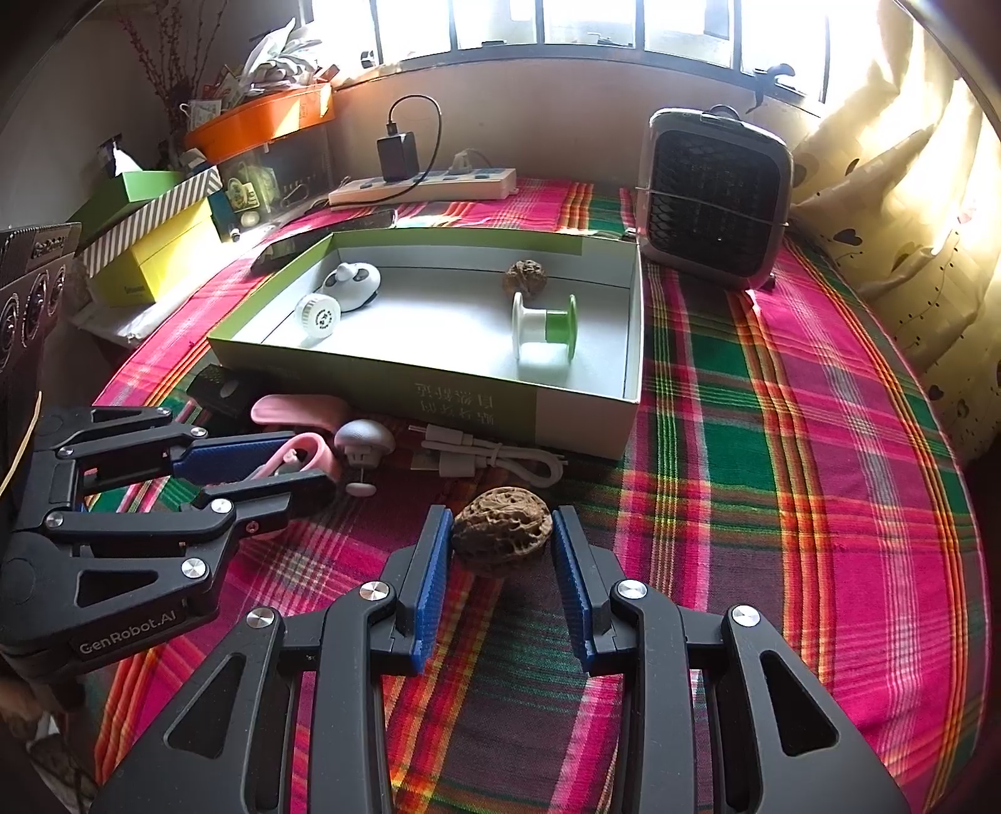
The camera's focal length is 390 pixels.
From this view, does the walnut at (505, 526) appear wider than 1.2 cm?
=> Yes
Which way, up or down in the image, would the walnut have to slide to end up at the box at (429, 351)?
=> Up
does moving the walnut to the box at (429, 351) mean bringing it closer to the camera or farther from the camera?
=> Farther
